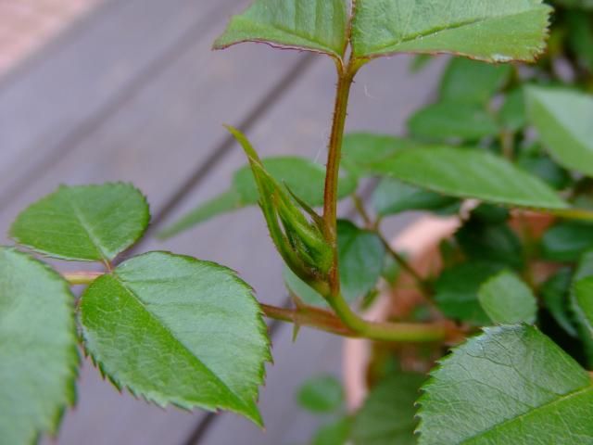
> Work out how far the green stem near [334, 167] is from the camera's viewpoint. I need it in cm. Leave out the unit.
15.1
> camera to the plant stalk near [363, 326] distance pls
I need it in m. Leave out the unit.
0.177
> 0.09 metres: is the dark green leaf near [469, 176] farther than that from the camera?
yes
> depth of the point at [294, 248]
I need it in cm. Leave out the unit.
15.4
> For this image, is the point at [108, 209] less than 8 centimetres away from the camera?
no
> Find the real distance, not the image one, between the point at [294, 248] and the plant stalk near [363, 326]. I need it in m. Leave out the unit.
0.030
